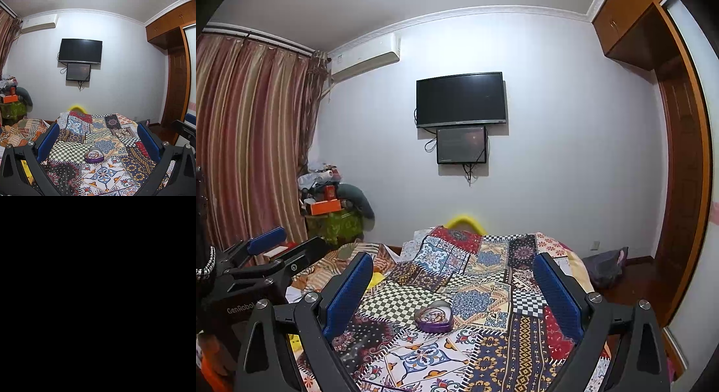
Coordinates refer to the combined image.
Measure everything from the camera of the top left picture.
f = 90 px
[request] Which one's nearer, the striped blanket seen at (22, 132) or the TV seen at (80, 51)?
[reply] striped blanket
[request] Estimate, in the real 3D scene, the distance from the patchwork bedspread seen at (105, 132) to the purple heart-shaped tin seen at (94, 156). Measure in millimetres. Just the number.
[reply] 291
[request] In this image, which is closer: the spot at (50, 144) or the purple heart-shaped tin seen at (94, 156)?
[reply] spot at (50, 144)
